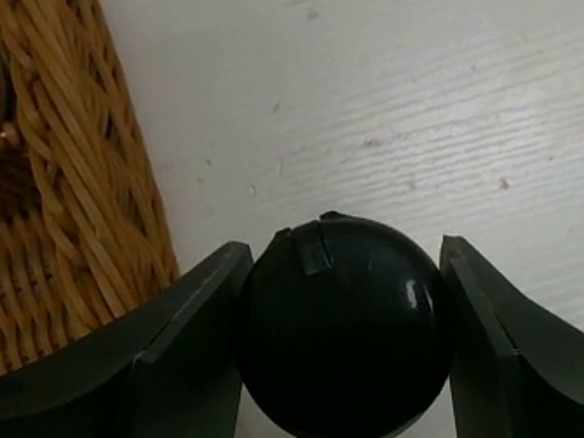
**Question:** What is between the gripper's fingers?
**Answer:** a shiny, round black object

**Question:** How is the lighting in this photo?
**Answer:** The lighting is fairly dim, so the dark areas near the bottom show little detail.

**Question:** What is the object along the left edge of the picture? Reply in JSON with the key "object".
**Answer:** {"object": "wicker basket"}

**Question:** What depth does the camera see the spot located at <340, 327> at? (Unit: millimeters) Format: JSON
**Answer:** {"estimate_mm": 127}

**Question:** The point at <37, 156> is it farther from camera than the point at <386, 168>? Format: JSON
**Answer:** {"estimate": false}

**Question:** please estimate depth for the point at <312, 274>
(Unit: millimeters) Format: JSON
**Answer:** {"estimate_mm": 129}

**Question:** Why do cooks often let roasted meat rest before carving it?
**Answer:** Resting helps the meat hold on to its juices when it is cut.

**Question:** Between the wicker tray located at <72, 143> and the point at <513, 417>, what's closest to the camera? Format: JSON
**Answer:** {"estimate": "point at <513, 417>"}

